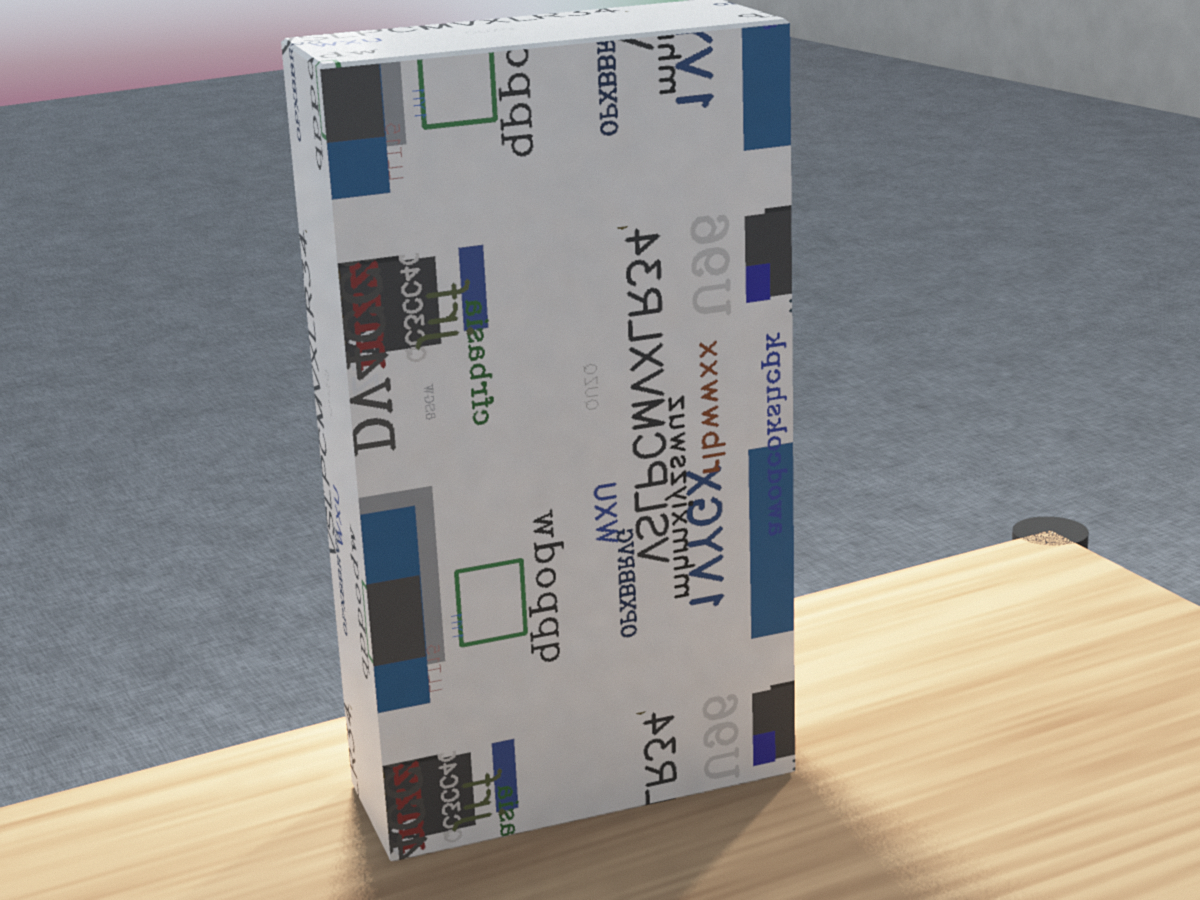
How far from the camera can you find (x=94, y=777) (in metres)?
1.628

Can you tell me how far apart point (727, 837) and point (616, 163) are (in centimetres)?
14.2

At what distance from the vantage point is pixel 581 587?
408mm

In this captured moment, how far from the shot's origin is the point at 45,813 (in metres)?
0.438

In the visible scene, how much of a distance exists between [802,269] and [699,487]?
8.518 feet

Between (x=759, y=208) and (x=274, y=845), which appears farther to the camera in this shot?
(x=274, y=845)

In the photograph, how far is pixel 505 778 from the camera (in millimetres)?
416

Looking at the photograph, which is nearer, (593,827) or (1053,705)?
(593,827)

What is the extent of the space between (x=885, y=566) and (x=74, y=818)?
157.1 centimetres

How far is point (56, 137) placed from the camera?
13.648ft

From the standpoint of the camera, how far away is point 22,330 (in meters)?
2.841

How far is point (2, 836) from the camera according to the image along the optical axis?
43.0 centimetres

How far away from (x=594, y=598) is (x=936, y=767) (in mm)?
91

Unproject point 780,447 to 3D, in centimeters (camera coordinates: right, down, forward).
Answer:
(3.7, -0.1, 41.3)

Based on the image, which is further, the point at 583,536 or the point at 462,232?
the point at 583,536

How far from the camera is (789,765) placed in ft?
1.442

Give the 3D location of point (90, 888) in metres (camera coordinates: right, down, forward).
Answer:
(-0.104, 0.090, 0.409)

